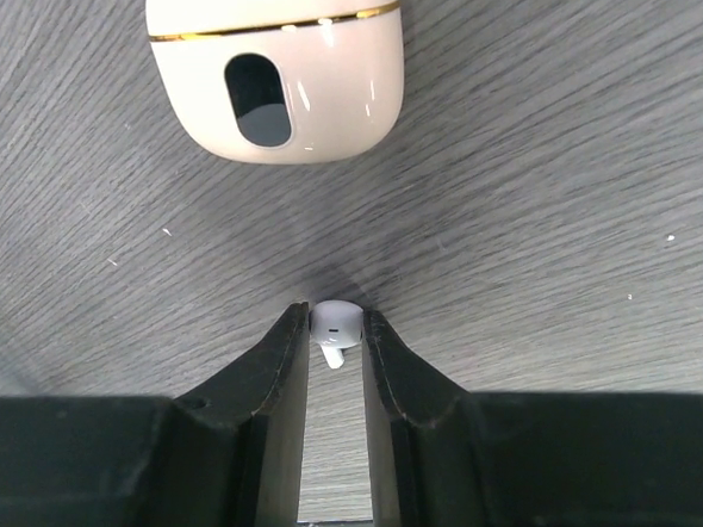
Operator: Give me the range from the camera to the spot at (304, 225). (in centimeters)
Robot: approximately 13.7cm
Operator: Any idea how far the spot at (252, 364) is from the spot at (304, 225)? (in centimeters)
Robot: approximately 5.2cm
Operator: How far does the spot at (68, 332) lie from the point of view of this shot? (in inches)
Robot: approximately 8.4in
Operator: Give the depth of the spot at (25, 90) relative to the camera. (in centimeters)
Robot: approximately 13.8cm
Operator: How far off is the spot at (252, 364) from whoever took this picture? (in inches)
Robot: approximately 3.8in
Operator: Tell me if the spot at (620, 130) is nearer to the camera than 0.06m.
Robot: no
